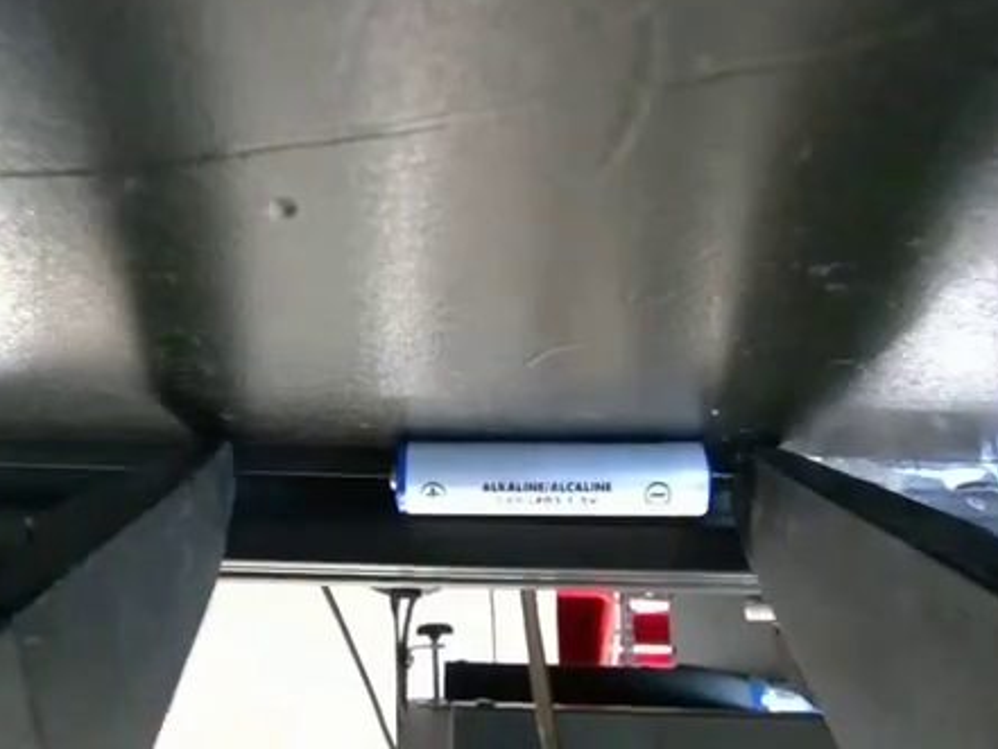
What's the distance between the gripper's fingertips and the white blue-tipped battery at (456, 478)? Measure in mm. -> approx. 7 mm
